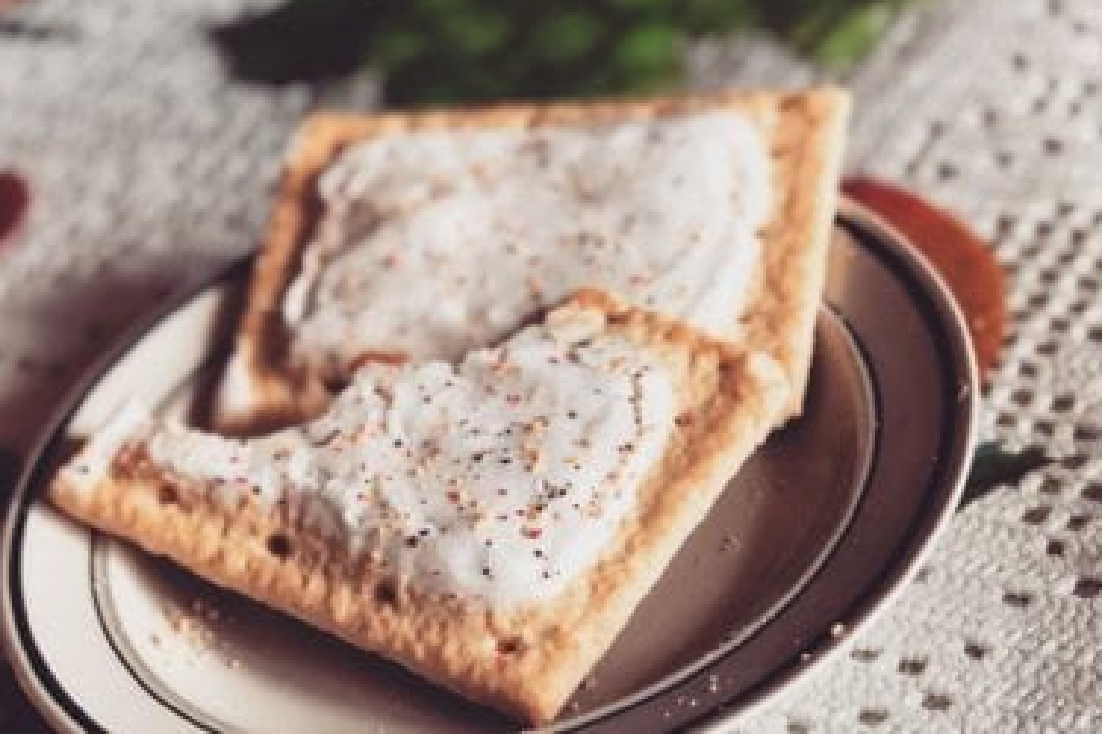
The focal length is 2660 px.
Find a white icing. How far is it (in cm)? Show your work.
Location: (458, 461)
Edges: (98, 449), (664, 443)
Size in pixels = √((664 − 98)² + (449 − 443)²) = 566 px
Real size ≈ 8.4 cm
Distance from the camera = focal length × real size / size in pixels = 2660 × 8.4 / 566 = 39.5 cm
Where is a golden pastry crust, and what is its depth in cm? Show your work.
Location: (440, 623)
Edges: (57, 505), (764, 434)
Size in pixels = √((764 − 57)² + (505 − 434)²) = 711 px
Real size ≈ 10.4 cm
Distance from the camera = focal length × real size / size in pixels = 2660 × 10.4 / 711 = 38.9 cm
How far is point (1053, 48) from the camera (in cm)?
48.9
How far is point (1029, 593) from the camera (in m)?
0.391
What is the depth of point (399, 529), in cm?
38.6
